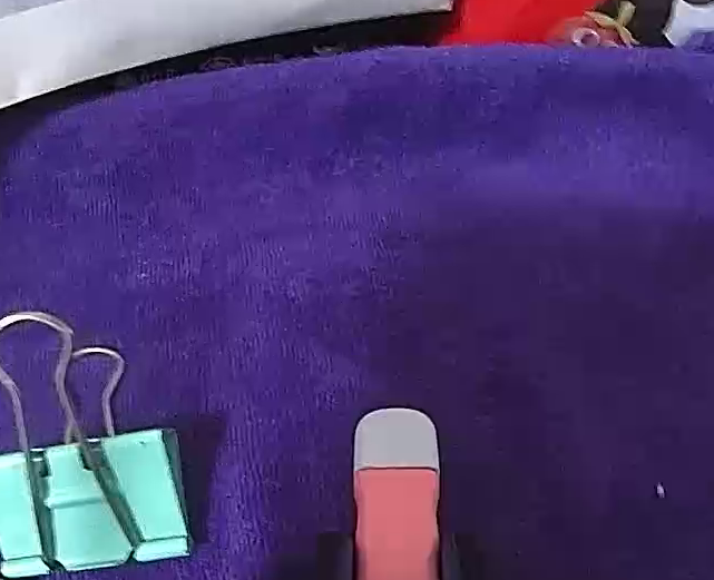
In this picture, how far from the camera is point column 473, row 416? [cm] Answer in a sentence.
Relative to the camera, point column 473, row 416 sits at a depth of 15.0 cm.
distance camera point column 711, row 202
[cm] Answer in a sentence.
The camera is separated from point column 711, row 202 by 19.6 cm.
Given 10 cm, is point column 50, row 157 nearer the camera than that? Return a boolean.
False
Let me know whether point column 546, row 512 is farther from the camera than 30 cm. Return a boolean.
False
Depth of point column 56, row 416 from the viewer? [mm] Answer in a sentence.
The distance between the lens and point column 56, row 416 is 145 mm.
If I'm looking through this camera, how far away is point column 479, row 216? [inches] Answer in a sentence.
Relative to the camera, point column 479, row 216 sits at a depth of 7.3 in.
